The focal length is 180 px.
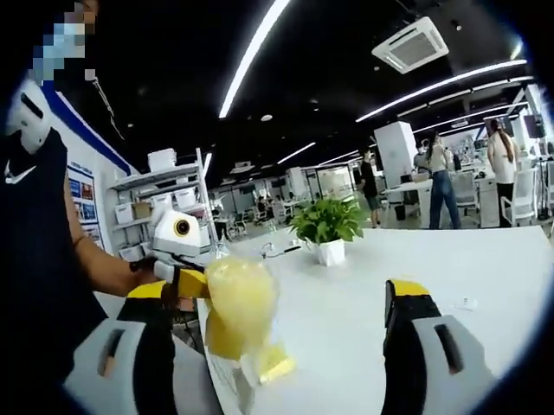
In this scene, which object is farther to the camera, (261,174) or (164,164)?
(261,174)

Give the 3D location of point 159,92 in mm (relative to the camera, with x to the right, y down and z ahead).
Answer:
(-1657, -1573, 1786)

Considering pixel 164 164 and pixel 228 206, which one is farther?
pixel 228 206

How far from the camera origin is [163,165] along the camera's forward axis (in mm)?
2188

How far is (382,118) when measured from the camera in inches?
158.01

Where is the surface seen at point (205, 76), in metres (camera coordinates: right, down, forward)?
(-0.973, -1.716, 1.861)

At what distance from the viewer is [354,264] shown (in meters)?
0.758

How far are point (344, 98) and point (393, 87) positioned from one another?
3.598ft

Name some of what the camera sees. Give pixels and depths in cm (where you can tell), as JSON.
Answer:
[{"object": "smooth white tabletop", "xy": [484, 277]}, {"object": "white table", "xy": [345, 320], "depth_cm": 42.2}]

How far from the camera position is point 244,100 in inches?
106.69

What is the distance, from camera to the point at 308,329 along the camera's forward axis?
1.396 feet

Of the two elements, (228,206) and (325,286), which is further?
(228,206)

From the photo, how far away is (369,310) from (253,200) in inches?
233.35

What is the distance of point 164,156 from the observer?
219.3 cm

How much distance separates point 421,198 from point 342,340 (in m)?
2.952

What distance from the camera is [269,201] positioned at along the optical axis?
598.5 centimetres

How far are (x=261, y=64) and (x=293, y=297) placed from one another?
258.4cm

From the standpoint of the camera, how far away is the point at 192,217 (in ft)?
0.838
